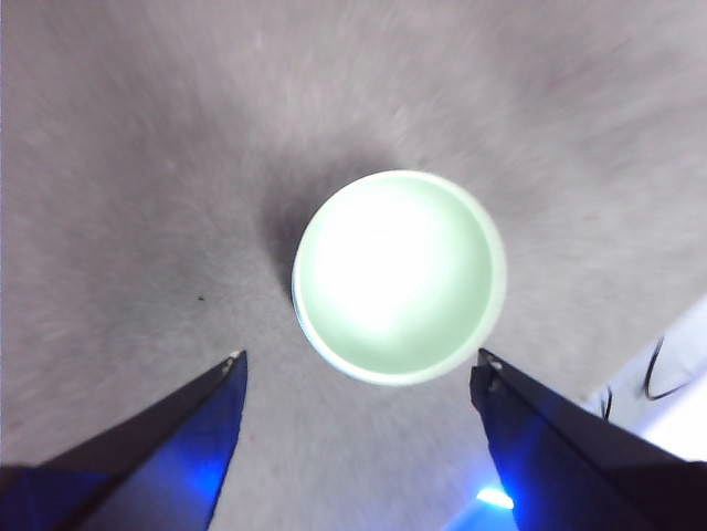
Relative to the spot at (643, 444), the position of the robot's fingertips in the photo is higher.
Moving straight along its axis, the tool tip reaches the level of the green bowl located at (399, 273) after 268 mm.
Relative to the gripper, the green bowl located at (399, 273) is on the right.
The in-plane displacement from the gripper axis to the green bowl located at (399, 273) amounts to 31 mm right and 78 mm down.
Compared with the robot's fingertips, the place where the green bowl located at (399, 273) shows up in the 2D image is higher.
